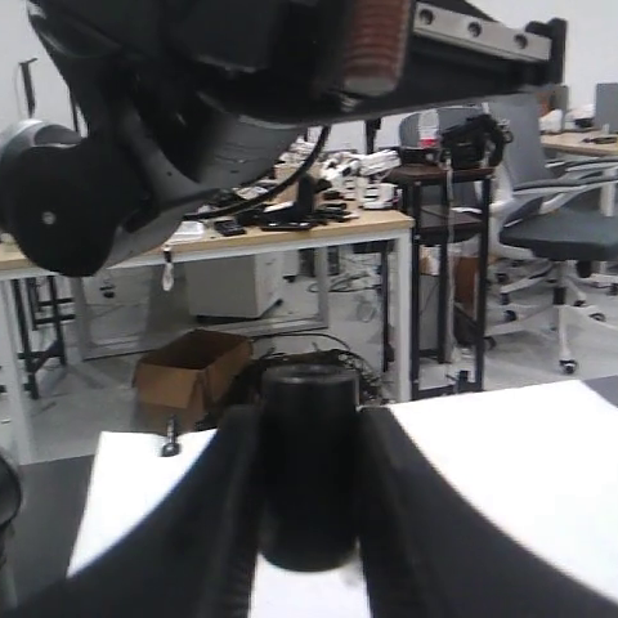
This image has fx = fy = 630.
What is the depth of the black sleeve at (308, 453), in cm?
10.6
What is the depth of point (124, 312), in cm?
343.0
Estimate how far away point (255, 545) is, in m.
0.107
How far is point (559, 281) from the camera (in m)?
2.713
